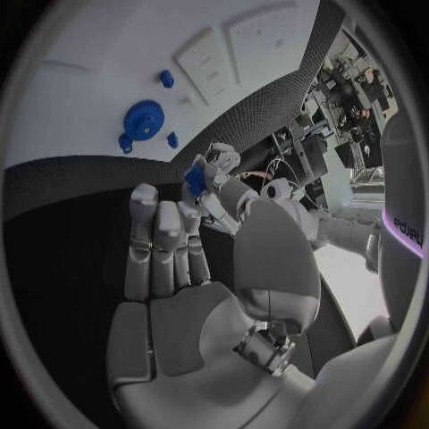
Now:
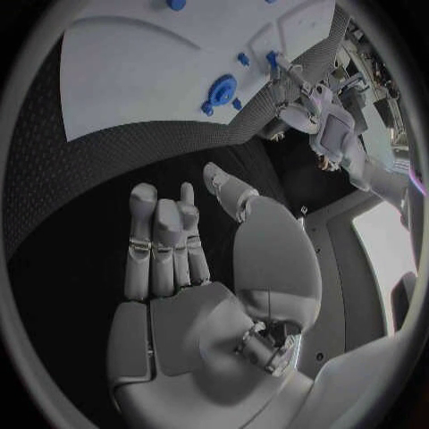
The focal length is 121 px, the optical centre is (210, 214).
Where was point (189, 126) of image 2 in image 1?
[110, 161]
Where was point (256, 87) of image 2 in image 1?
[201, 121]
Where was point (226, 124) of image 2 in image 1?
[167, 162]
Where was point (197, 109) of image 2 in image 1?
[116, 142]
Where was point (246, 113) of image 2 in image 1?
[192, 151]
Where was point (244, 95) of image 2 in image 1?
[184, 129]
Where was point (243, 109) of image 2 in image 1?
[187, 146]
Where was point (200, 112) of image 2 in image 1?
[121, 146]
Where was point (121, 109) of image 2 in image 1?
out of view
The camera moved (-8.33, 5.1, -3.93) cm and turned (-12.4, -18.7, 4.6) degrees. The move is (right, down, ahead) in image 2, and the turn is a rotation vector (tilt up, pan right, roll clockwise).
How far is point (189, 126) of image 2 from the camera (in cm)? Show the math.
Match in image 1: (110, 161)
Lens distortion: too large to triangulate
Depth ≈ 24.1 cm
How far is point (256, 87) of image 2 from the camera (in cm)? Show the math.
Match in image 1: (201, 121)
Lens distortion: too large to triangulate
Depth ≈ 23.2 cm
